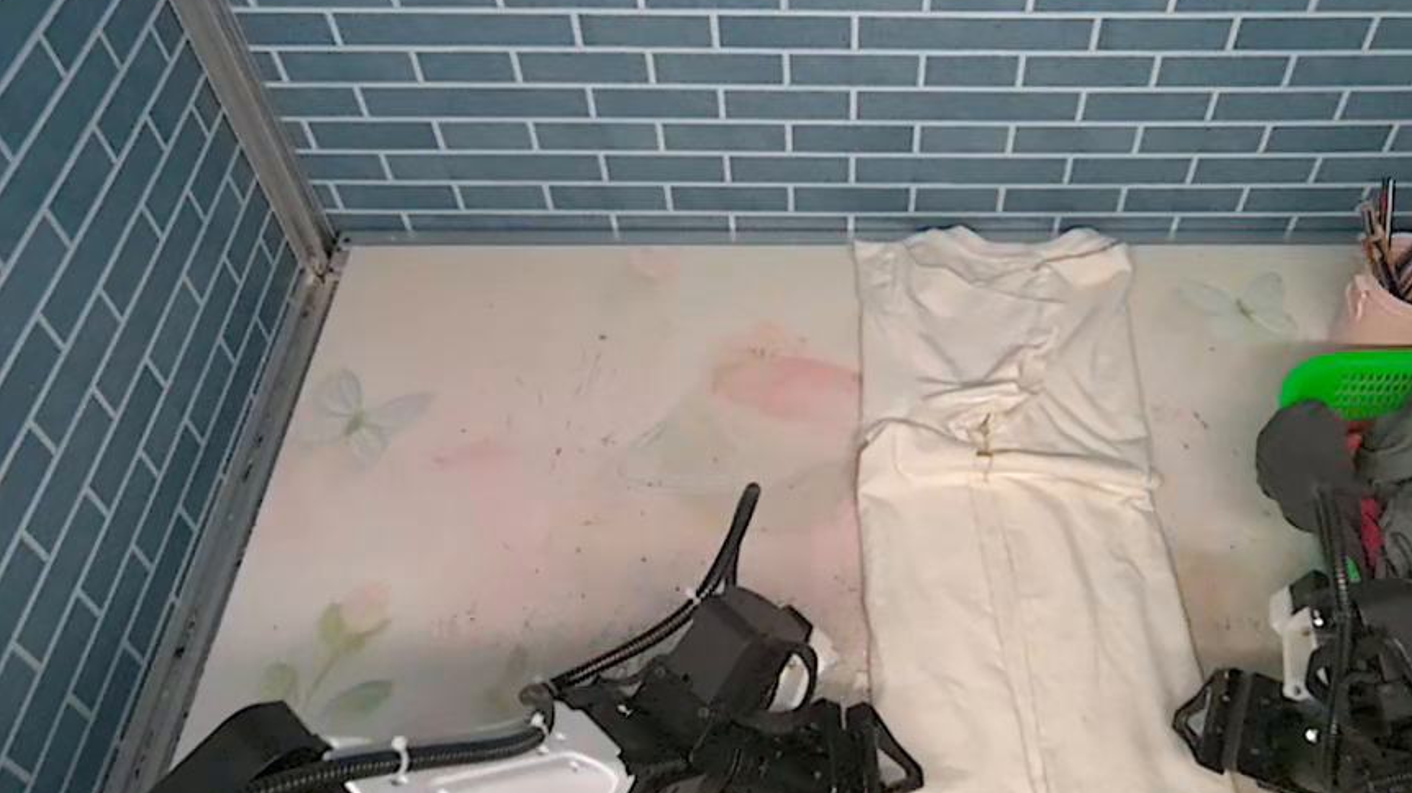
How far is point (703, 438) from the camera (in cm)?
109.5
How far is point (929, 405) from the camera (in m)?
1.076
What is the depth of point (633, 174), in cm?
121.1
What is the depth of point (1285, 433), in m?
0.964
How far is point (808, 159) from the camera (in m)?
1.193
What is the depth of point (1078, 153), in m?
1.188
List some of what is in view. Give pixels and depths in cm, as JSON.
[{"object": "pink pencil cup", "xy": [1371, 313], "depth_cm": 106.2}]
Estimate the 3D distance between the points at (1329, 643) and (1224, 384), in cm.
46.6
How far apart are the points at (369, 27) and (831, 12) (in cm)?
41.3
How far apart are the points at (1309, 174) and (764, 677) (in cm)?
81.3
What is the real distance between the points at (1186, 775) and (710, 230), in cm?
70.4
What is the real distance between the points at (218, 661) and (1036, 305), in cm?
77.0
